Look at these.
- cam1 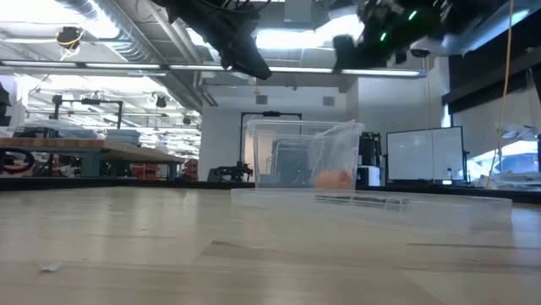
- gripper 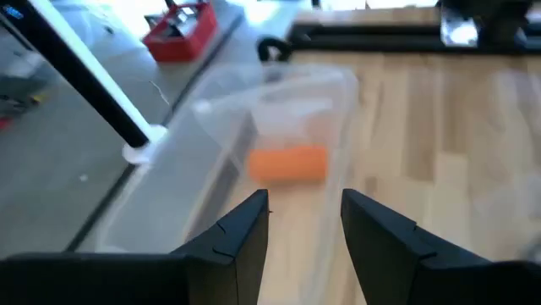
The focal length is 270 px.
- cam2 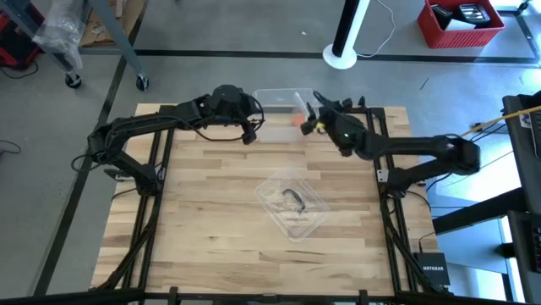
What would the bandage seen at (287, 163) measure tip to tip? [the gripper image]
approx. 11.3 centimetres

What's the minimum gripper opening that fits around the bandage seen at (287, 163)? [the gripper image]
approx. 5.0 centimetres

